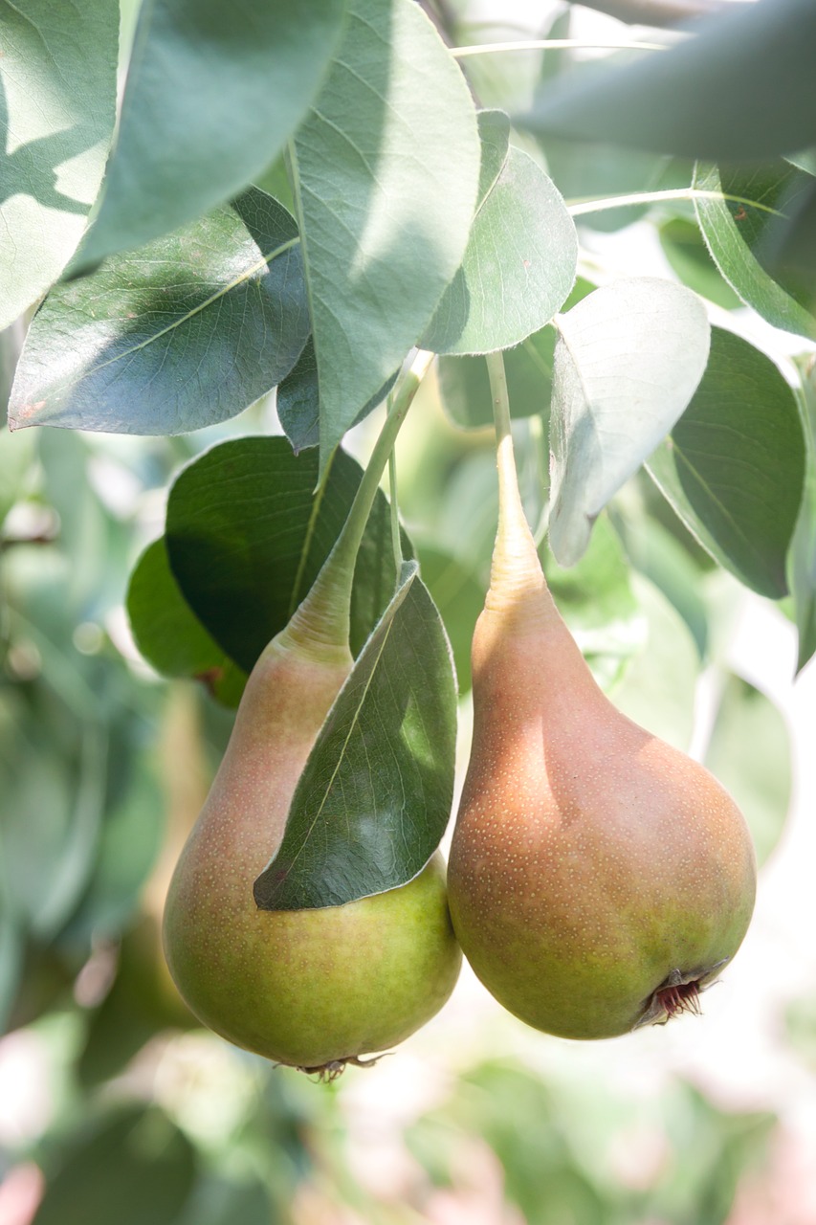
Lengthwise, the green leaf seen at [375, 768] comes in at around 0.076 m.
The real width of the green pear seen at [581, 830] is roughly 0.060 m.
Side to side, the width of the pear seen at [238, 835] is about 0.059 m.
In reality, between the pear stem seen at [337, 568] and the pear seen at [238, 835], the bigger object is the pear.
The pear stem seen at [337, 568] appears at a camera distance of 0.375 m.
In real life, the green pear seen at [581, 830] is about 0.127 m long.
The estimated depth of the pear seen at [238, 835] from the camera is 0.360 m.
